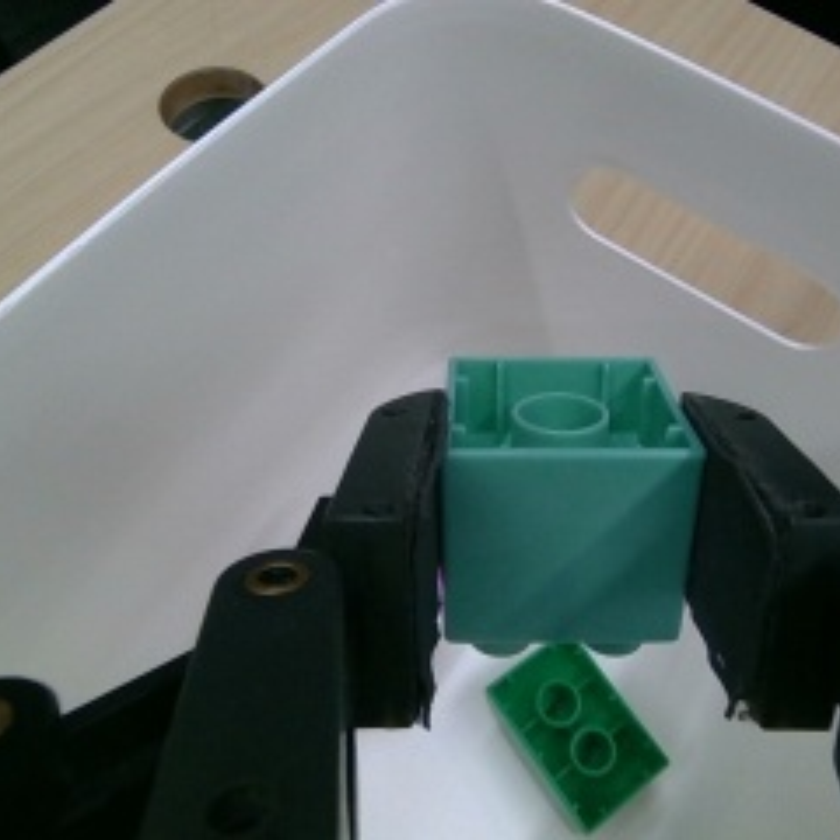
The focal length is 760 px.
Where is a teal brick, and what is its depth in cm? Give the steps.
Location: (565, 509)
Opposite edges: (574, 358), (574, 642)
Apparent size = 642 − 358 = 284 px
Real size ≈ 3.6 cm
Distance = focal length × real size / apparent size = 760 × 3.6 / 284 = 9.6 cm
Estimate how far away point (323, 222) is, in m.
0.195
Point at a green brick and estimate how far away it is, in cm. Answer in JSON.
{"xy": [582, 733], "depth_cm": 21.6}
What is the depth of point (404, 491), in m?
0.076
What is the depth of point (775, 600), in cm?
7.1
